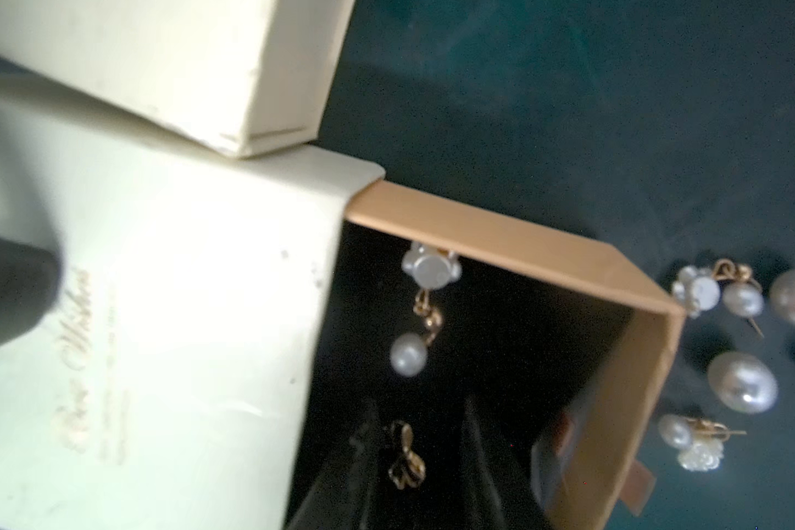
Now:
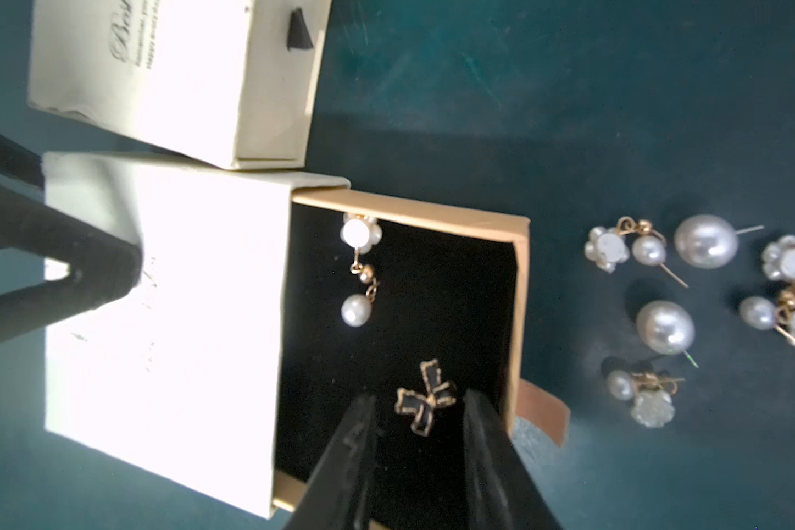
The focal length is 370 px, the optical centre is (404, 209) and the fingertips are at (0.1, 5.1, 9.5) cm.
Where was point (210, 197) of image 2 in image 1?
[202, 196]
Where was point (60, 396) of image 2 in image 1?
out of view
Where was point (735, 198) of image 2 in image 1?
out of view
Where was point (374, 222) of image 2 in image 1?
[454, 257]
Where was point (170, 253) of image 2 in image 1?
[120, 273]
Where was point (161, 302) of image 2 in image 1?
[105, 340]
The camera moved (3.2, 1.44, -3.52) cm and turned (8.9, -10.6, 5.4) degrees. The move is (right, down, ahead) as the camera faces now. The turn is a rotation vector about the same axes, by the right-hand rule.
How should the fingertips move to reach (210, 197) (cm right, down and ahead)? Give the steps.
Match in image 1: (202, 196)
Lens distortion: small
Without the rotation = (202, 196) rotated by (-8.9, 10.6, -5.4) degrees = (284, 267)
Parallax in x = 284 - 210 = 74 px
Pixels from centre = 284 - 404 = -120 px
Depth = (focal length * move right - pixels from centre * move ahead) / parallax = (370 * 3.2 - (-120) * (-3.52)) / 74 = (1184 - 422.4) / 74 = 761.6 / 74 = 10.3 cm
Right of the camera = (x - centre x) * depth / focal length = (210 - 404) * 10.3 / 370 = -5.4 cm
Down from the camera = (y - centre y) * depth / focal length = (197 - 209) * 10.3 / 370 = -0.3 cm
From the fingertips = (right, down, depth) - fingertips = (-5.4, -0.3, 10.3) - (0.1, 5.1, 9.5) = (-5.5, -5.4, 0.8) cm
Between the fingers? no
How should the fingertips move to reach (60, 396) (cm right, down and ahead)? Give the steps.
Match in image 1: out of view, so can't triangulate
Depth ≈ 12.8 cm
Right of the camera ≈ -12.0 cm
Down from the camera ≈ 6.1 cm
From the fingertips = (right, down, depth) - fingertips = (-12.0, 6.1, 12.8) - (0.1, 5.1, 9.5) = (-12.1, 1.0, 3.3) cm
Between the fingers? no
